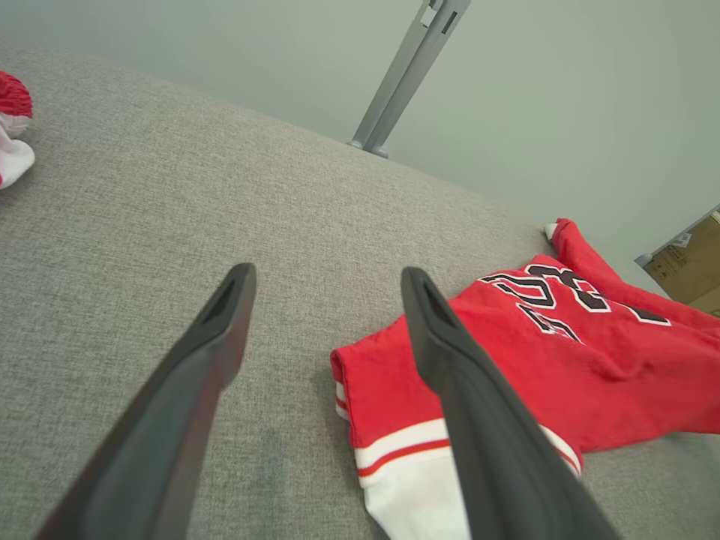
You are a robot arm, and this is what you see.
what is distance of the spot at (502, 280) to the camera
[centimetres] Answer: 30.5 cm from the camera.
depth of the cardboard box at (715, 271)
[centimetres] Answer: Estimated at 98.0 cm.
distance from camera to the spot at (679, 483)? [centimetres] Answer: The depth is 27.3 cm.
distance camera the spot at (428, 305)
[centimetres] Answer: Estimated at 9.6 cm.
